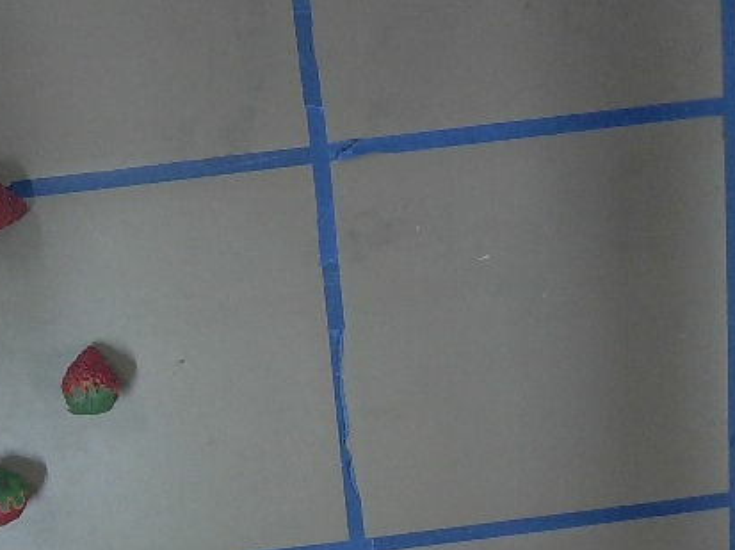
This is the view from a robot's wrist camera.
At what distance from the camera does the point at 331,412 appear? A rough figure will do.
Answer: 49cm.
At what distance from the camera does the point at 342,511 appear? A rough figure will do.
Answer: 50cm.
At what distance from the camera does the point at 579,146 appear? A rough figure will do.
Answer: 49cm.
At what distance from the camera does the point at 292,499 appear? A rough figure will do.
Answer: 49cm.
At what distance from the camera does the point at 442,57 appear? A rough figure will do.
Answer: 47cm.
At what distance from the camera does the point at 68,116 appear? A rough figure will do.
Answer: 45cm.
